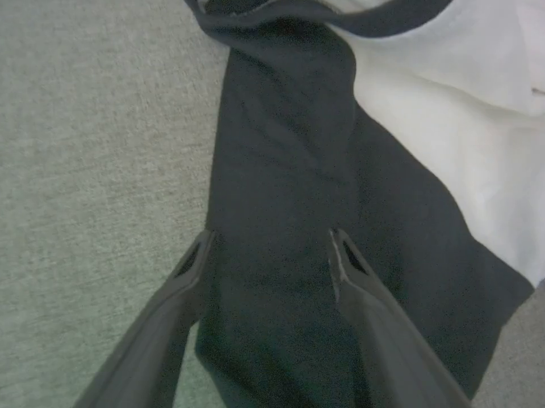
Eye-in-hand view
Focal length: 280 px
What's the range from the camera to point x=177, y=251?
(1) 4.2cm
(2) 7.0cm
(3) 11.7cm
3
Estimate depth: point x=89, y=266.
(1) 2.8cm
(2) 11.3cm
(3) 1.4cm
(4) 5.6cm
2
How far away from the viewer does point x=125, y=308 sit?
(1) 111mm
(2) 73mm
1
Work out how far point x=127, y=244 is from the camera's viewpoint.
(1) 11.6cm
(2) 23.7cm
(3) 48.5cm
1
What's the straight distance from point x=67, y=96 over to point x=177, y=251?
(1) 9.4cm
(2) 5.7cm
1
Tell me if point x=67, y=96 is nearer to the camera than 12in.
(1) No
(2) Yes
2
